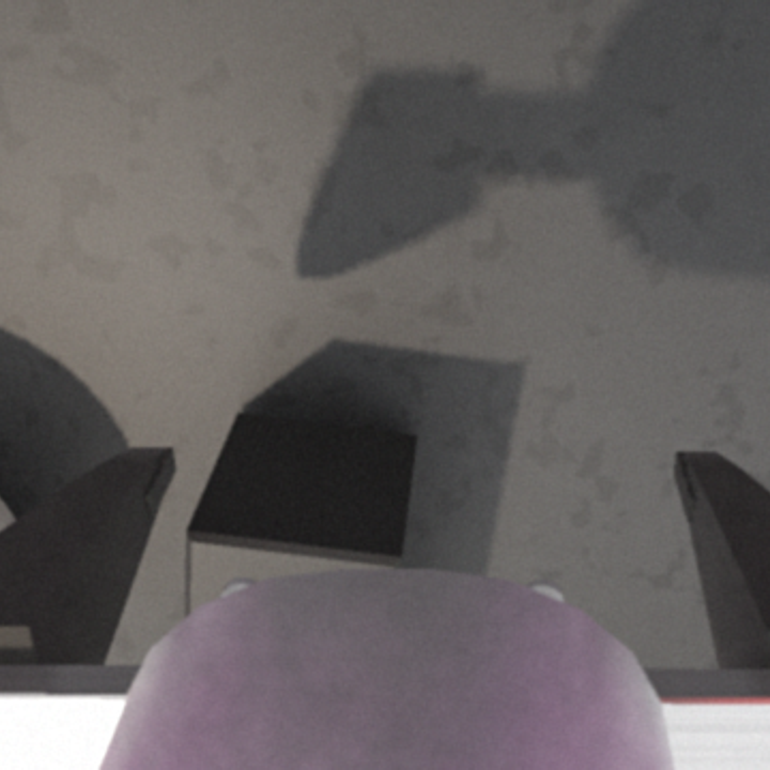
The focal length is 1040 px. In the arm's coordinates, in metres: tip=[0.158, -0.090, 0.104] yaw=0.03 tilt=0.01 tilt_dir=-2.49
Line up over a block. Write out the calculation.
Block: at (298, 503)
Going straight down, the gripper lands at: (438, 348)
Offset right in the image ≈ -0.026 m
Offset up in the image ≈ -0.019 m
Image right, in the arm's axes = (cos(yaw), sin(yaw)) = (cos(0.03), sin(0.03)) = (1.000, 0.030)
Image up, in the arm's axes = (-sin(yaw), cos(yaw)) = (-0.030, 1.000)
Move = offset right × image right + offset up × image up = -0.026 × (1.000, 0.030) + (-0.019) × (-0.030, 1.000) = (-0.025, -0.020) m
New position = tip + move = (0.158, -0.090) + (-0.025, -0.020) = (0.133, -0.110) m
Length of the move = √((-0.025)² + (-0.020)²) = 0.032 m
Lined up before the move (within 0.02 m)? 0.032 ≥ 0.02, so no
